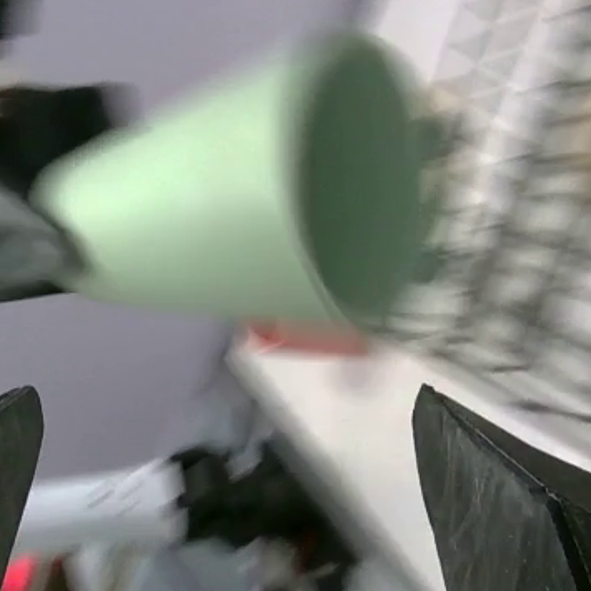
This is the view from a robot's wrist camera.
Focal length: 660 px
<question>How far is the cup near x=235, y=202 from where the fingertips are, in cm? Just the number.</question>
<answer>5.1</answer>
